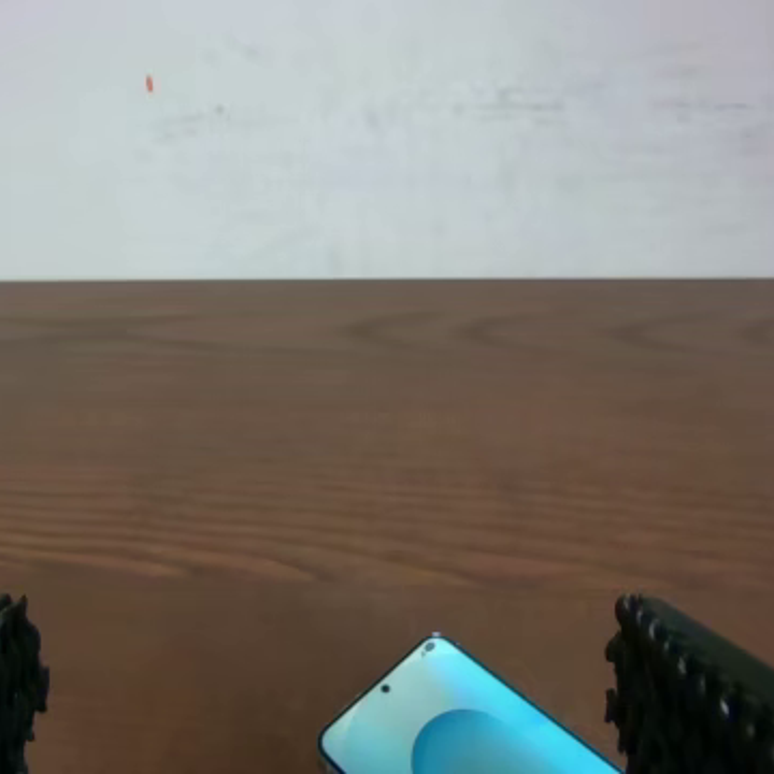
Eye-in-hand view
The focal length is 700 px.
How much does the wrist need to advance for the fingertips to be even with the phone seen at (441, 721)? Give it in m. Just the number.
0.102
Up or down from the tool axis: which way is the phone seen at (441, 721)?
down
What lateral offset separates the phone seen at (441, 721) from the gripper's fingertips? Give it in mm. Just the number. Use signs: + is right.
38
